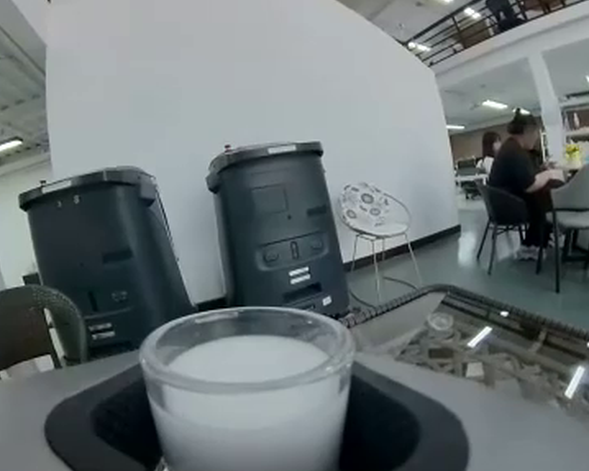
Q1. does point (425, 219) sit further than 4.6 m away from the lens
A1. no

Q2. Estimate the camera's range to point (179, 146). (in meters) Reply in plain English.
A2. Maybe 1.48 m.

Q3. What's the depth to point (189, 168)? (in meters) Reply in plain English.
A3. Estimated at 1.52 m.

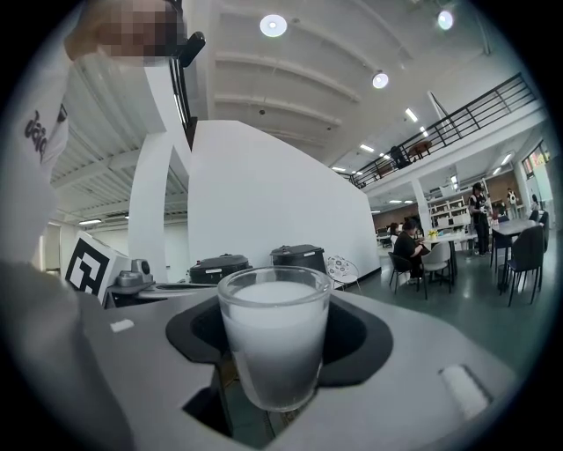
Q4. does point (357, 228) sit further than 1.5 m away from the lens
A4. yes

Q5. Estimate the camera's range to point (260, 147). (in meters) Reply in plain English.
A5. Maybe 2.18 m.

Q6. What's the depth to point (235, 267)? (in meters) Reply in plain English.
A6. Estimated at 1.00 m.

